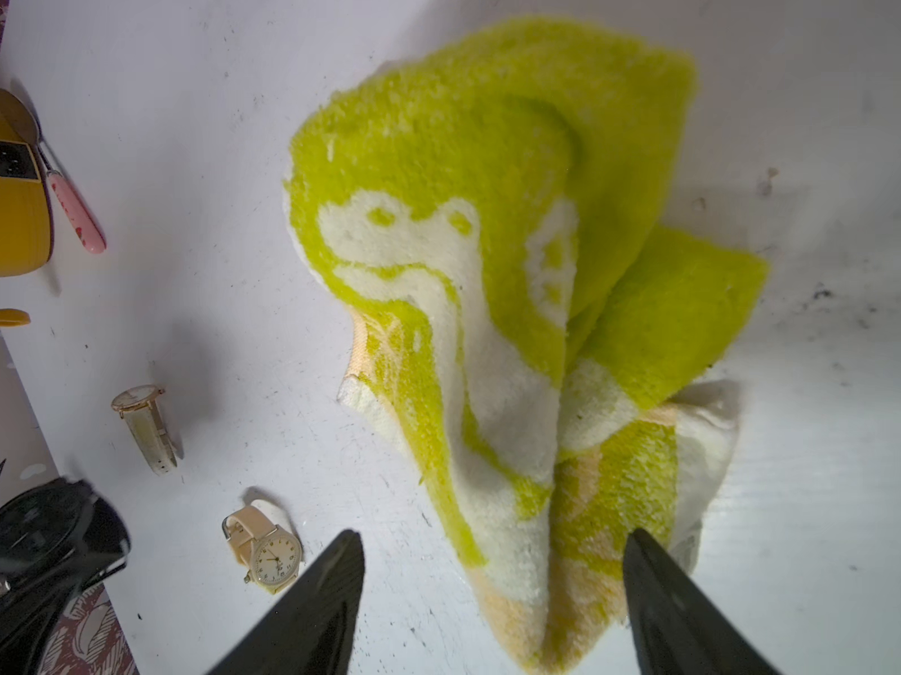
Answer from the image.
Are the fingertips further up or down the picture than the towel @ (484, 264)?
Down
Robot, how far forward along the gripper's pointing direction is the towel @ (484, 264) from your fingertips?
0.021m
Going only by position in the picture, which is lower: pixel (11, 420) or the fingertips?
The fingertips
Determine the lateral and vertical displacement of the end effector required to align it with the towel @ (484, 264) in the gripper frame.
Left 0.003m, then up 0.063m
